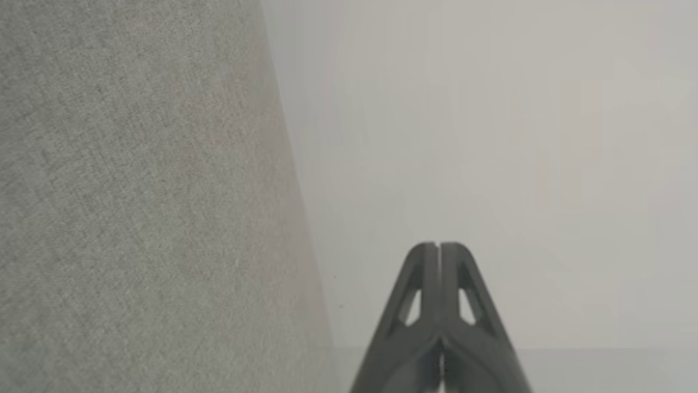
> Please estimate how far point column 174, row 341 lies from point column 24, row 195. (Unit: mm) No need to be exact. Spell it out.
one hundred millimetres
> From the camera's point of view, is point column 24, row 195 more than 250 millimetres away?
no
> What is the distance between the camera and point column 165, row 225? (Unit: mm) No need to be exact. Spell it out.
two hundred thirty-nine millimetres
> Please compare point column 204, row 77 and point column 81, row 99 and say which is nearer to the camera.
point column 81, row 99
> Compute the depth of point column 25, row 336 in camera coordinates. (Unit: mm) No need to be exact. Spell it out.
one hundred seventy-five millimetres
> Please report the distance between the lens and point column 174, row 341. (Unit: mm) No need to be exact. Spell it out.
two hundred forty-six millimetres
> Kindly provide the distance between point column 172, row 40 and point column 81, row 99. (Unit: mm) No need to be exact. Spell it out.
sixty-seven millimetres
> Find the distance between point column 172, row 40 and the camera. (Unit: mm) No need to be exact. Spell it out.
two hundred forty-seven millimetres
